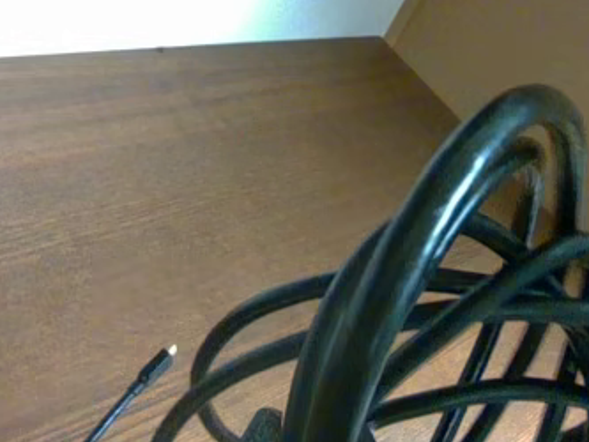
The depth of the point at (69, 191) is 21.3 in.
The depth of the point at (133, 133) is 24.6 in.
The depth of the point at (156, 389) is 17.7 in.
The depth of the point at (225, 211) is 23.8 in.
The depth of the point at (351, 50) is 37.1 in.
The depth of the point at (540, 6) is 31.8 in.
